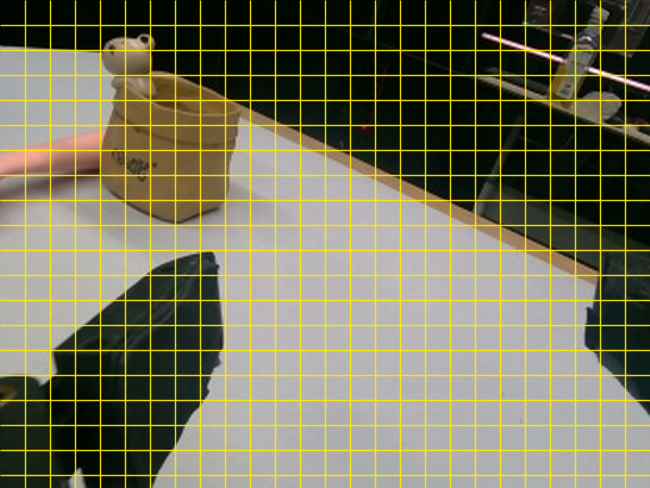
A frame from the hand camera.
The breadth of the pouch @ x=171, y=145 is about 7.8 cm.
